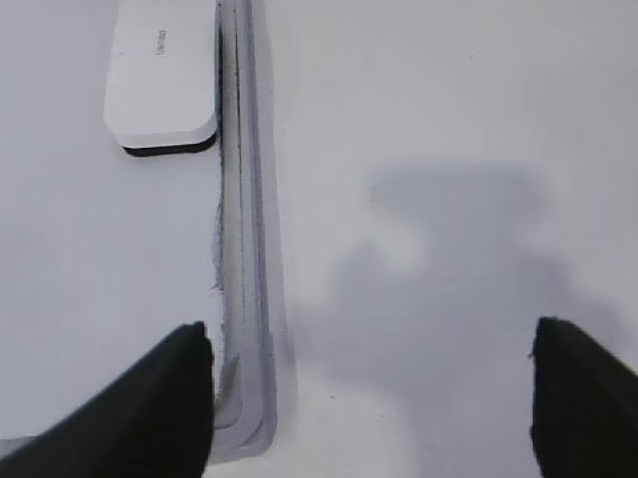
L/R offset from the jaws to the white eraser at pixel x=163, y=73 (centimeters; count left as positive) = 12
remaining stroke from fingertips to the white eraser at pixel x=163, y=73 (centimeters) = 29
